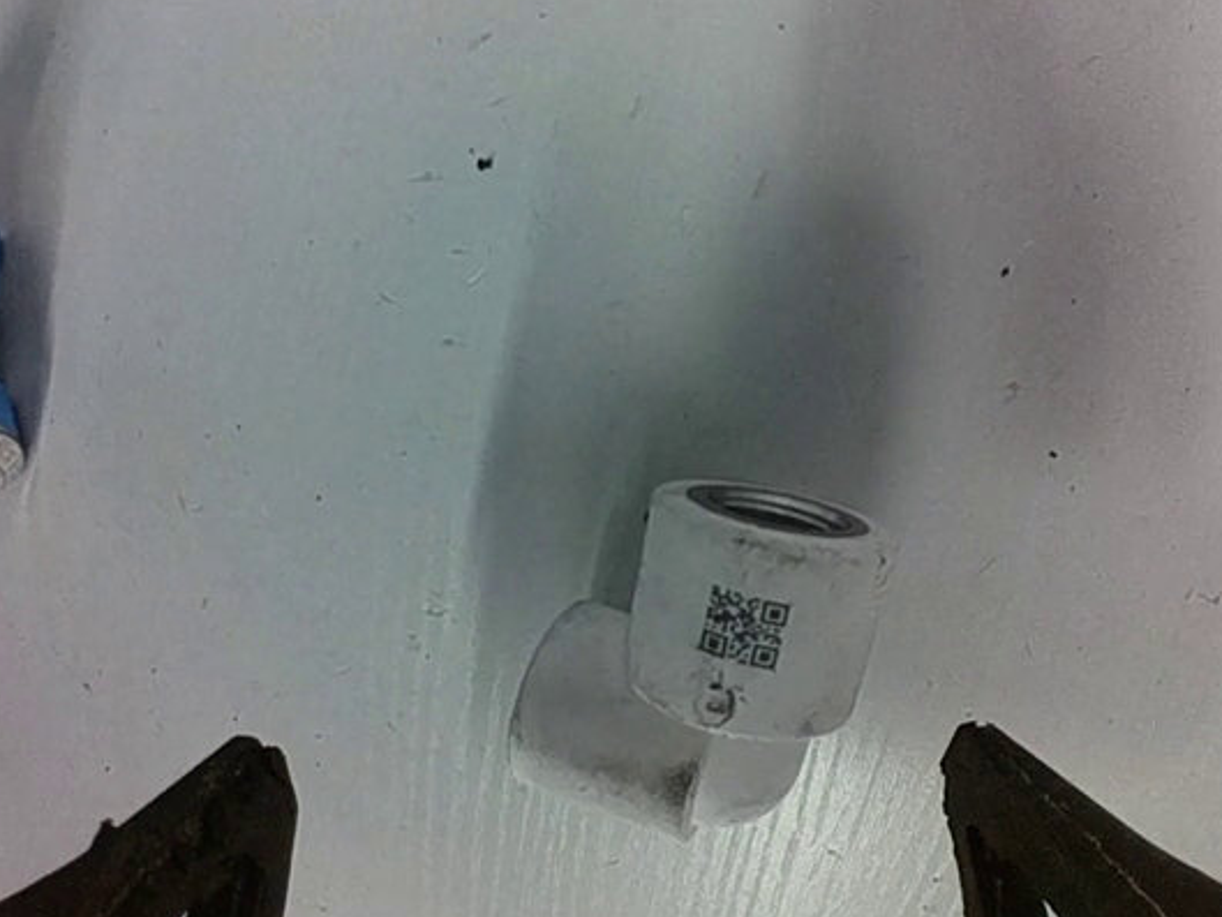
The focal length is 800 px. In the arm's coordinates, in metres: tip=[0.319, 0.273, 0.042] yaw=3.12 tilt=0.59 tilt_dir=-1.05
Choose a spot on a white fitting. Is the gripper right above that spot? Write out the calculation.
White fitting: at (719, 677)
Where the gripper would land: (658, 748)
Gap right in the picture ~ 0.009 m
Gap up in the picture ~ 0.013 m
Picture right, in the arm's axes = (cos(yaw), sin(yaw)) = (cos(3.12), sin(3.12)) = (-1.000, 0.022)
Picture up, in the arm's axes = (-sin(yaw), cos(yaw)) = (-0.022, -1.000)
Move = gap right * picture right + gap up * picture up = 0.009 * (-1.000, 0.022) + 0.013 * (-0.022, -1.000) = (-0.009, -0.013) m
Goal = tip + move = (0.319, 0.273) + (-0.009, -0.013) = (0.310, 0.260) m
Distance to move = sqrt((-0.009)**2 + (-0.013)**2) = 0.016 m
Lined up (within 0.02 m)? 0.016 < 0.02, so yes
